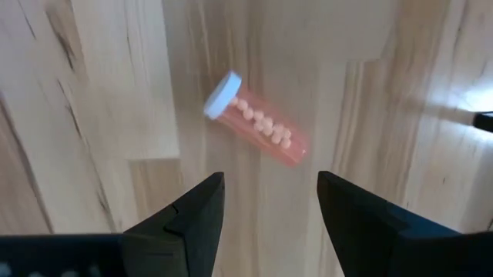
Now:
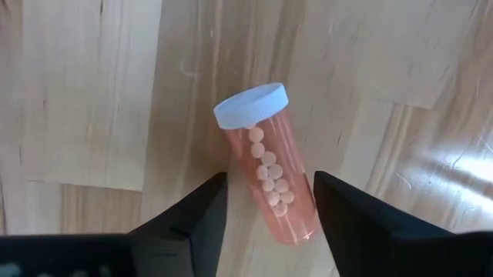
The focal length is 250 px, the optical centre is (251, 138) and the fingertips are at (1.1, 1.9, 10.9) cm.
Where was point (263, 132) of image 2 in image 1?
[247, 101]
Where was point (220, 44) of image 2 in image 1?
[209, 47]
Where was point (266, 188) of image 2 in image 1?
[266, 134]
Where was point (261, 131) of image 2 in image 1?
[245, 101]
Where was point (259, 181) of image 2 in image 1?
[259, 131]
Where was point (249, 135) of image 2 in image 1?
[238, 106]
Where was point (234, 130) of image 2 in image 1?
[222, 112]
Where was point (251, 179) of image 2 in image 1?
[251, 135]
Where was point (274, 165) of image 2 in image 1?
[265, 118]
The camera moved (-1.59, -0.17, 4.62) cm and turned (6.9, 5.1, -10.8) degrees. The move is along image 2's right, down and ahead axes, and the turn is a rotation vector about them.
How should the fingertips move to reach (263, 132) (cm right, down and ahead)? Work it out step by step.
Same point in image 1: (247, 101)
Lens distortion: small
Without the rotation = (247, 101) rotated by (-6.9, -5.1, 10.8) degrees = (229, 129)
Disparity in x = 229 − 263 = -34 px
Pixels from centre = 229 − 251 = -22 px
Depth = (focal length × move right − pixels from centre × move ahead) / disparity = (250 × (-1.59) − (-22) × 4.62) / (-34) = (-397.5 − (-101.64)) / (-34) = -295.86 / (-34) = 8.7 cm
Right of the camera = (x − centre x) × depth / focal length = (263 − 251) × 8.7 / 250 = 0.4 cm
Down from the camera = (y − centre y) × depth / focal length = (132 − 138) × 8.7 / 250 = -0.2 cm
From the fingertips = (right, down, depth) − fingertips = (0.4, -0.2, 8.7) − (1.1, 1.9, 10.9) = (-0.7, -2.1, -2.2) cm
Between the fingers? no
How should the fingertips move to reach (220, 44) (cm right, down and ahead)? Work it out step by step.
Same point in image 1: (209, 47)
Lens distortion: small
Without the rotation = (209, 47) rotated by (-6.9, -5.1, 10.8) degrees = (203, 70)
Disparity in y = 70 − 44 = 26 px
Pixels from centre = 70 − 138 = -68 px
Depth = (focal length × move down − pixels from centre × move ahead) / disparity = (250 × (-0.17) − (-68) × 4.62) / 26 = (-42.5 − (-314.16)) / 26 = 271.66 / 26 = 10.4 cm
Right of the camera = (x − centre x) × depth / focal length = (220 − 251) × 10.4 / 250 = -1.3 cm
Down from the camera = (y − centre y) × depth / focal length = (44 − 138) × 10.4 / 250 = -3.9 cm
From the fingertips = (right, down, depth) − fingertips = (-1.3, -3.9, 10.4) − (1.1, 1.9, 10.9) = (-2.4, -5.8, -0.5) cm
Between the fingers? no
